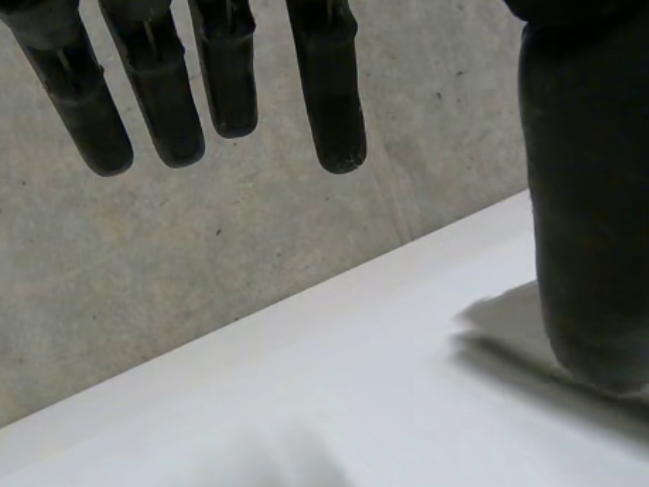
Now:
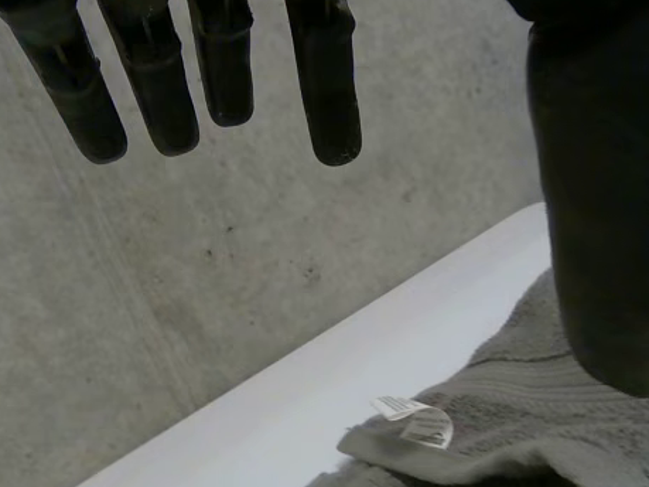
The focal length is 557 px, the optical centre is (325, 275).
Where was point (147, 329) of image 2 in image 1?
[378, 160]
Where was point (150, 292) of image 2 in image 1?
[384, 126]
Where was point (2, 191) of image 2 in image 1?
[270, 19]
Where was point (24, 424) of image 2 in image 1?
[277, 227]
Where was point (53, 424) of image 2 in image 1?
[297, 231]
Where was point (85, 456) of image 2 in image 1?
[320, 263]
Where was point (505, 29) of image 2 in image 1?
out of view
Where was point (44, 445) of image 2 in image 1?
[290, 248]
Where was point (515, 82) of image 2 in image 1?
out of view
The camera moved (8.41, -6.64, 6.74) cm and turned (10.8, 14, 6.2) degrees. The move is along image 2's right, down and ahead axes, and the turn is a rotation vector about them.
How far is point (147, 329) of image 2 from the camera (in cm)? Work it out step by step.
Match in image 1: (378, 160)
Lens distortion: small
With the camera's turn undone = (378, 160) rotated by (-10.8, -14, -6.2) degrees = (234, 269)
Disparity in x = 234 - 147 = 87 px
Pixels from centre = 234 - 325 = -91 px
Depth = (focal length * move right - pixels from centre * move ahead) / disparity = (557 * 8.41 - (-91) * 6.74) / 87 = (4684.37 - (-613.34)) / 87 = 5297.71 / 87 = 60.9 cm
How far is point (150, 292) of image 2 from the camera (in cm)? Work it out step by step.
Match in image 1: (384, 126)
Lens distortion: small
With the camera's turn undone = (384, 126) rotated by (-10.8, -14, -6.2) degrees = (237, 236)
Disparity in x = 237 - 150 = 87 px
Pixels from centre = 237 - 325 = -88 px
Depth = (focal length * move right - pixels from centre * move ahead) / disparity = (557 * 8.41 - (-88) * 6.74) / 87 = (4684.37 - (-593.12)) / 87 = 5277.49 / 87 = 60.7 cm
